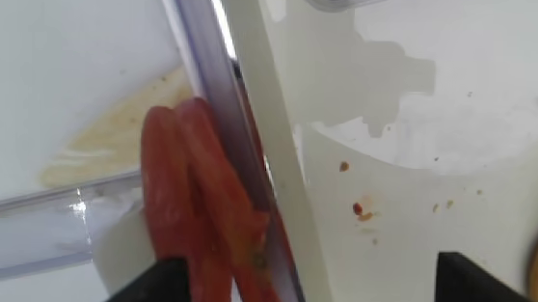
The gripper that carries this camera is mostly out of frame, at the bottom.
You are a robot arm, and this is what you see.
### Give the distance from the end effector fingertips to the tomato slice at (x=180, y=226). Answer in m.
0.051

